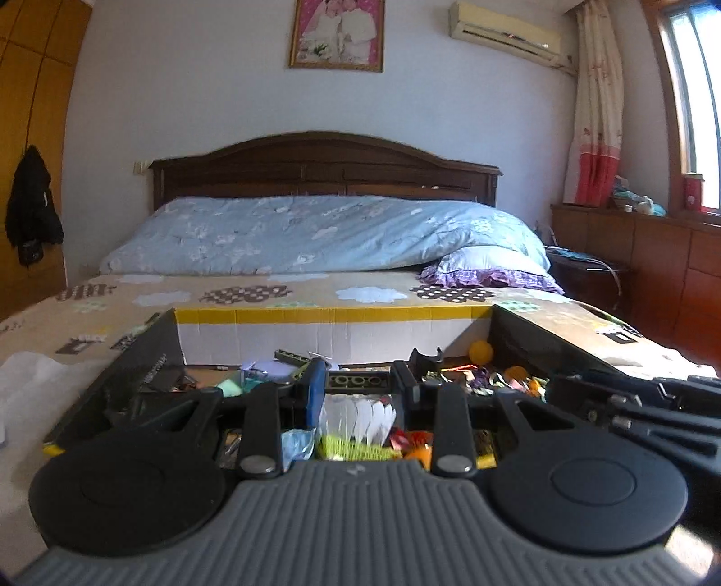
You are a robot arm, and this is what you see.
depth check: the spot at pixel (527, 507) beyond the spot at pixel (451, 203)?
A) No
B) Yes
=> A) No
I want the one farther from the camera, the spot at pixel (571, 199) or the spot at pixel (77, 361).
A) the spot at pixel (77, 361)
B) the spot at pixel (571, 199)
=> B) the spot at pixel (571, 199)
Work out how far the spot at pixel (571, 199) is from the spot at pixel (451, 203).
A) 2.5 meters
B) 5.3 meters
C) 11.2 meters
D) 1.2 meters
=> D) 1.2 meters
